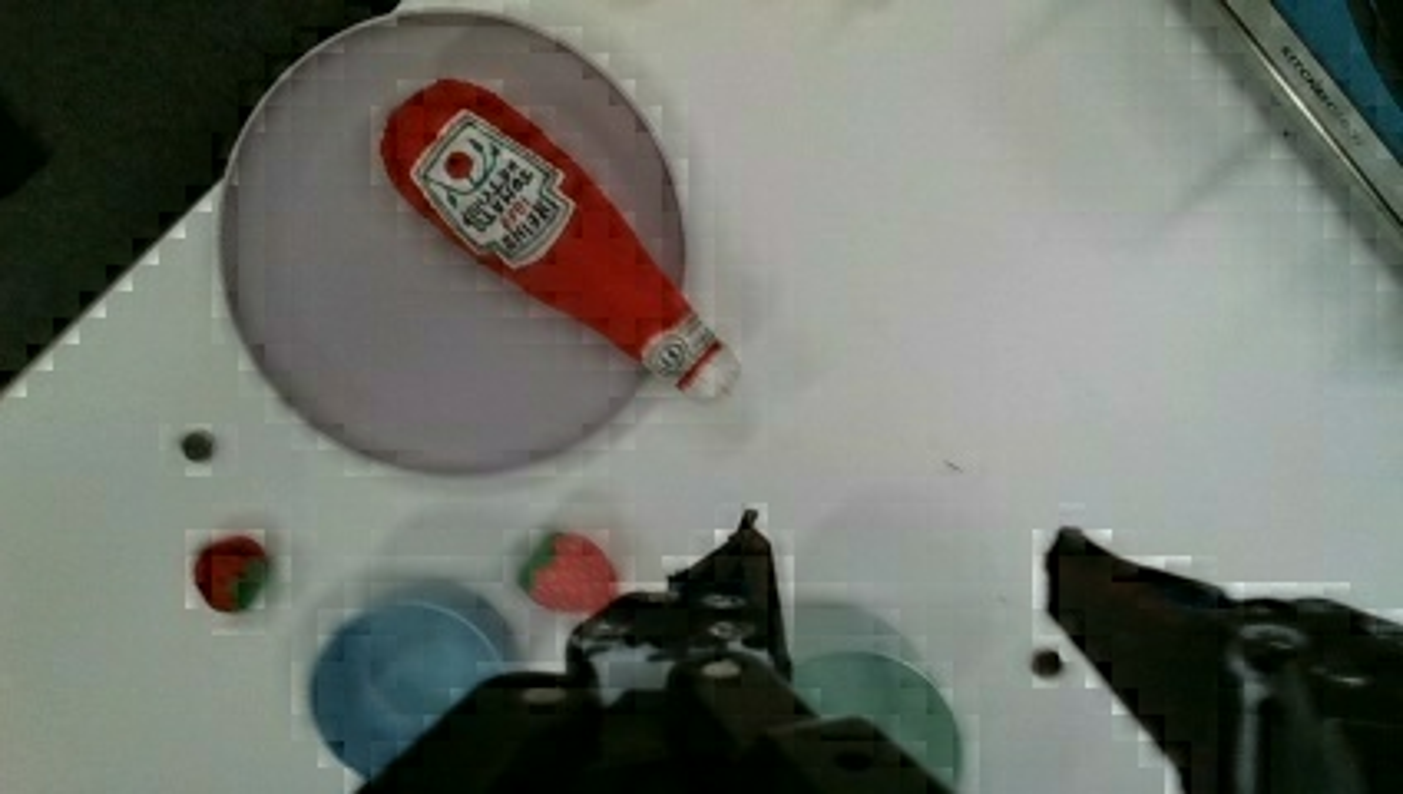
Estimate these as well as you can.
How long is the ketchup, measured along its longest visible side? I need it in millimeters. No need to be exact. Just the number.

216

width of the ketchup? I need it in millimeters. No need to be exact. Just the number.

62

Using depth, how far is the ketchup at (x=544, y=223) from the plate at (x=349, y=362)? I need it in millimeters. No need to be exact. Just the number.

134

